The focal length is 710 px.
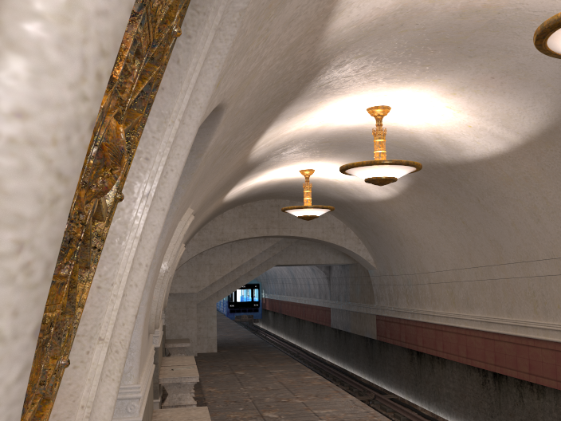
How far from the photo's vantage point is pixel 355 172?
27.7ft

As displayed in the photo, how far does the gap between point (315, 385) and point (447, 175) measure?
15.6 feet

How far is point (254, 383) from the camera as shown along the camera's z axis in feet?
44.4

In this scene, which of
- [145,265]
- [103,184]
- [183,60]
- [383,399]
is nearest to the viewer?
[103,184]

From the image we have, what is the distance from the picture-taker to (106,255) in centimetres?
125

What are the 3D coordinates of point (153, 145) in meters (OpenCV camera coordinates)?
(-0.23, -0.12, 1.28)

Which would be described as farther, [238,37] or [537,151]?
[537,151]

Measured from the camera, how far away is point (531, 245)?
395 inches

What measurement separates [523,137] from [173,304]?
41.6ft

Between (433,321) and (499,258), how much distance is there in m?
3.74

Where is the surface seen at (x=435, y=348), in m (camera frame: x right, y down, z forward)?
(3.25, 2.88, 14.60)

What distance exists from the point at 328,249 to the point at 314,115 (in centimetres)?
1257

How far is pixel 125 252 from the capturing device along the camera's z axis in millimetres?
1269

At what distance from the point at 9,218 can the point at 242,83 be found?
11.5 ft

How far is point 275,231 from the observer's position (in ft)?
58.9

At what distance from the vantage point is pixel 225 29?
1.27 m

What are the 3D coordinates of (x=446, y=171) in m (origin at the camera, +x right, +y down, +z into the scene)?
(2.55, -0.59, 10.71)

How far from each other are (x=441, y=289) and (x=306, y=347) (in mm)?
16496

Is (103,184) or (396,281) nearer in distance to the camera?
(103,184)

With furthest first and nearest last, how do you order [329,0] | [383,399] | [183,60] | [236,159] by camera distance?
1. [383,399]
2. [236,159]
3. [329,0]
4. [183,60]

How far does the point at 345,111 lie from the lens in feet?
28.1

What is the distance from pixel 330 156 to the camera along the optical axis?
12.0 m

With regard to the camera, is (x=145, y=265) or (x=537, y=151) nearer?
(x=145, y=265)
